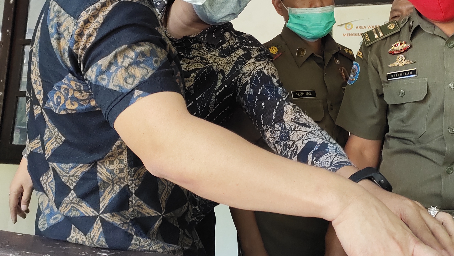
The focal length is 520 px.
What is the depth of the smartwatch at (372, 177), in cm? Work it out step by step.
Edges: (348, 177), (392, 189)
True span ≈ 7.3 cm
Apparent span = sqrt((392 - 348)^2 + (189 - 177)^2) = 46 px
Depth = focal length * true span / apparent span = 520 * 7.3 / 46 = 82.5 cm
